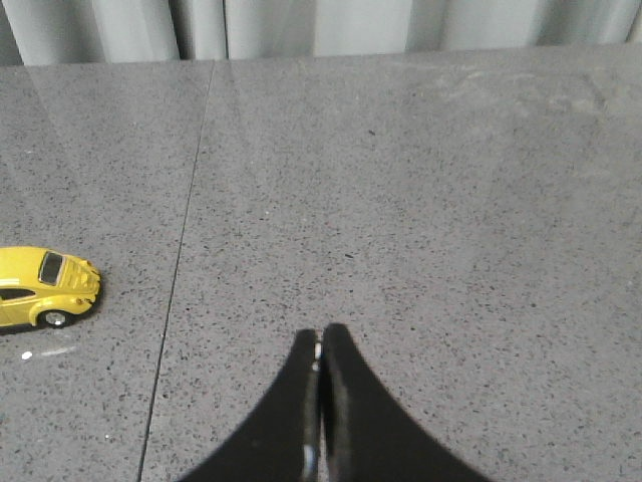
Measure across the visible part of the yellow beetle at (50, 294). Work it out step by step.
Physical size ≈ 4.6 cm
Edge pixels: (50, 250), (50, 324)
Apparent size = 324 − 250 = 74 px
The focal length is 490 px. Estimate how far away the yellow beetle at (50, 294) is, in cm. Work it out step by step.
Distance from the camera = focal length × physical size ÷ apparent size = 490 × 4.6 ÷ 74 = 30.5 cm
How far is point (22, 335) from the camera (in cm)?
31.1
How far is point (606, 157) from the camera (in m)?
0.457
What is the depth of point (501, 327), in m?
0.313
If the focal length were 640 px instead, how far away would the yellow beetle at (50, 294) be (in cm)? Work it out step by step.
Distance from the camera = focal length × physical size ÷ apparent size = 640 × 4.6 ÷ 74 = 39.8 cm
